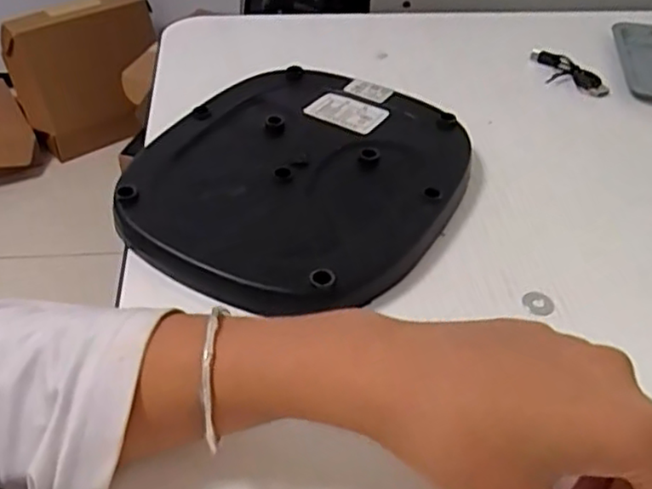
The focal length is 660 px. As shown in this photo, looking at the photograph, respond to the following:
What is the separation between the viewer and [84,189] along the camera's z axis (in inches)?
63.13

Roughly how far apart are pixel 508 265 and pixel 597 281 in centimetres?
4.9

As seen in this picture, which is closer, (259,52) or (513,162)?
(513,162)

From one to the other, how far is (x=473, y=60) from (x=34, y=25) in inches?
50.10

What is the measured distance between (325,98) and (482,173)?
0.393 feet

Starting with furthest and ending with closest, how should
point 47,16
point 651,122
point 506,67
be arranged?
1. point 47,16
2. point 506,67
3. point 651,122

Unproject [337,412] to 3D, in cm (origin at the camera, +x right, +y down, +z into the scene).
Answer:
(0.4, 5.5, 21.7)

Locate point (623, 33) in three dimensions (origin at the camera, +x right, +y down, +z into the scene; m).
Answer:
(0.260, -0.185, 0.601)

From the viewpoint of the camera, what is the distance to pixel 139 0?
5.138 feet

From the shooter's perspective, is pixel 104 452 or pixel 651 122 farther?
pixel 651 122

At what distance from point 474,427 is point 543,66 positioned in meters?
0.42

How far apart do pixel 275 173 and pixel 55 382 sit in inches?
7.63

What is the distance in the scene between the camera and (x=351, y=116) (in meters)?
0.45

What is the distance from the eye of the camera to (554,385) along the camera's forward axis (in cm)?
21.3

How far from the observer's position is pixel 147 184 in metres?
0.38

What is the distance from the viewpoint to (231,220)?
364 millimetres

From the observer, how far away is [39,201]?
5.242 ft

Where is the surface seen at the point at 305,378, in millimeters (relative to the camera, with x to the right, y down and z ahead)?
(-7, 44, 216)

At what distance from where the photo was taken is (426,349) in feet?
0.74

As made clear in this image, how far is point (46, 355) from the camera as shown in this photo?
0.815 ft

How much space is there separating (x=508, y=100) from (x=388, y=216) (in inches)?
8.14

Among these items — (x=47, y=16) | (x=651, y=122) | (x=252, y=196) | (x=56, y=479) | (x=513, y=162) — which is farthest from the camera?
(x=47, y=16)

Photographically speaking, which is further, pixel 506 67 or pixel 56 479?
pixel 506 67
